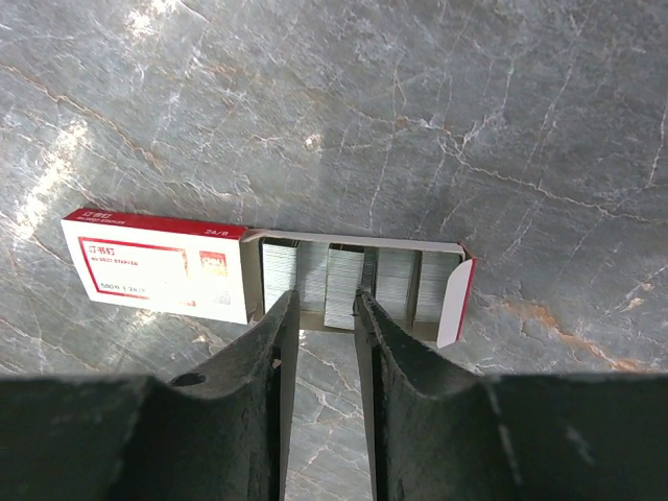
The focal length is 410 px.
Tell me the sideways offset of the slid-open box near (198, 268) relative to the end effector. No need to be exact. Don't use digits.
left five centimetres

Question for the scene: gripper goes 2 centimetres ahead in its facing direction — is the slid-open box near (198, 268) still beyond it?
no

